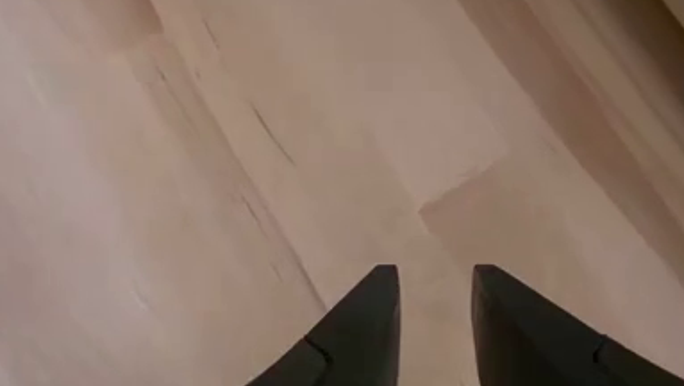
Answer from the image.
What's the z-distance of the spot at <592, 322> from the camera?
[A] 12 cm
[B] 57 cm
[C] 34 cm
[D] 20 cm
[D] 20 cm
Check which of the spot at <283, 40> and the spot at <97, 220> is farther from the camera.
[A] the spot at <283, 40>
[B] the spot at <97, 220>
[A] the spot at <283, 40>
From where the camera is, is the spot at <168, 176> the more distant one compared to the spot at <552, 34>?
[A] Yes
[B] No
[B] No
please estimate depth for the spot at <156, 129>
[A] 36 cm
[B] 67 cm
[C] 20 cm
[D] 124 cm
[C] 20 cm
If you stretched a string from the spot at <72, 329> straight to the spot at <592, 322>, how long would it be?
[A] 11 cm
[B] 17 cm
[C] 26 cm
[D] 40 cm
[B] 17 cm
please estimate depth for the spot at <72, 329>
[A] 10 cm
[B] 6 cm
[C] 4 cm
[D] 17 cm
[D] 17 cm
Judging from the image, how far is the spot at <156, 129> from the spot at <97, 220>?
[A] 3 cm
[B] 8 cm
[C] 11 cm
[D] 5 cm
[A] 3 cm
